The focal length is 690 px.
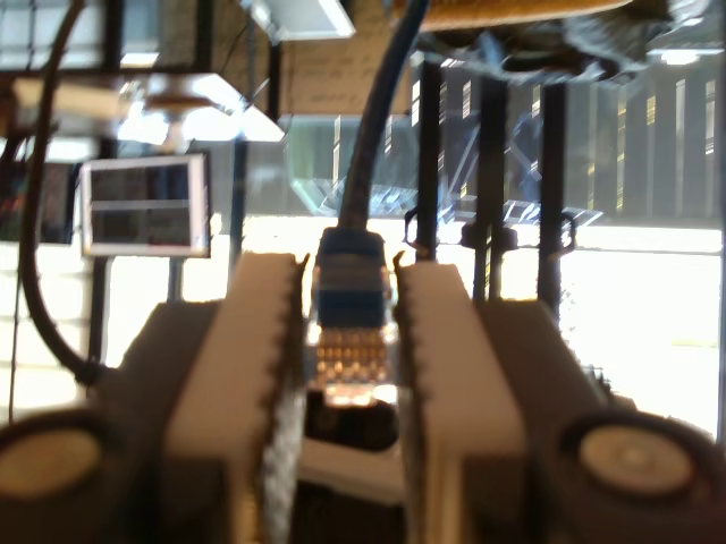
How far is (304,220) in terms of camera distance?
2492 millimetres

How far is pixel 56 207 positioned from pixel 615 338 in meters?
1.978

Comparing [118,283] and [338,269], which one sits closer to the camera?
[338,269]

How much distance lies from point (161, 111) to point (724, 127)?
194.1cm

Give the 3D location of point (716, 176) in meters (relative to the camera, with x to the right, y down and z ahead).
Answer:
(1.275, -0.359, 2.495)

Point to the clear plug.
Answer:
[352, 313]

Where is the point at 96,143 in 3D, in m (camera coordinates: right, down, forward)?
(-0.793, -0.401, 2.096)

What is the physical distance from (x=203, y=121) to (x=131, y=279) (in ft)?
3.924

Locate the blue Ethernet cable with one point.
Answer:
(361, 136)

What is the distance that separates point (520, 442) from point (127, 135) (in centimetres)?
201.2

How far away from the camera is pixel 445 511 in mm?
71

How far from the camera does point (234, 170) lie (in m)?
2.509

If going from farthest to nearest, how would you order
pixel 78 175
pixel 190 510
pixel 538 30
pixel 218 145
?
1. pixel 218 145
2. pixel 78 175
3. pixel 538 30
4. pixel 190 510

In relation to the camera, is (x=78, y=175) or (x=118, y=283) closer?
(x=78, y=175)

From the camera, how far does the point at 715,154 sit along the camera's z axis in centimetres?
249.0

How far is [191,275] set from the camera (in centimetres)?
265.0

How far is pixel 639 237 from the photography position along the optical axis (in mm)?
2562

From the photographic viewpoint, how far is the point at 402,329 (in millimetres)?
100

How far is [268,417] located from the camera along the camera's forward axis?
7.7 centimetres
